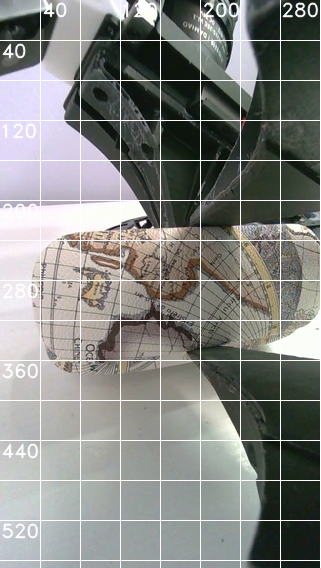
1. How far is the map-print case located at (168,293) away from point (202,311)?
~0.7 inches
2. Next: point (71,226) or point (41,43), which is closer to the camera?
Point (41,43)
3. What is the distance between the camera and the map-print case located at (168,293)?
~5.0 inches
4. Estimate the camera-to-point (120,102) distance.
~5.2 inches
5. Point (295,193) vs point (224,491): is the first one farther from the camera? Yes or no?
No
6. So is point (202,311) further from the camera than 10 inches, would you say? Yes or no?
No
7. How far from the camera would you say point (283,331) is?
~6.0 inches
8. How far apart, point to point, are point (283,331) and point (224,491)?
~3.1 inches
